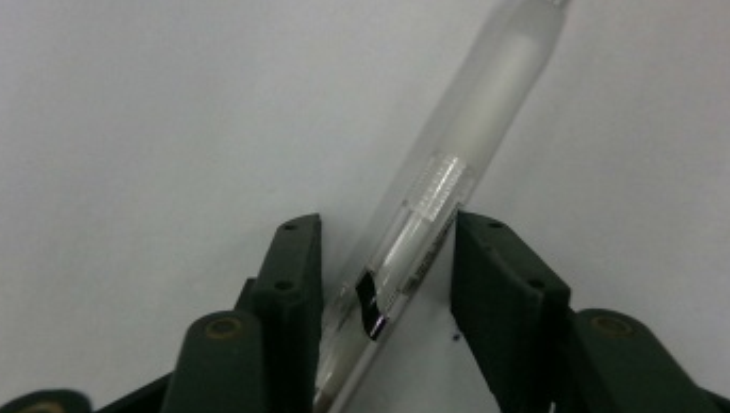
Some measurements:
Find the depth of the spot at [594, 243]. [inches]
4 inches
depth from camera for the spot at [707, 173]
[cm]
11 centimeters
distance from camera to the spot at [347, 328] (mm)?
108 millimeters
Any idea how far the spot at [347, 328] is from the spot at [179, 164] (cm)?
6 centimeters
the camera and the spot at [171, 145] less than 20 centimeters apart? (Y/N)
Y
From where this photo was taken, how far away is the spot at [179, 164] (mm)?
108 millimeters
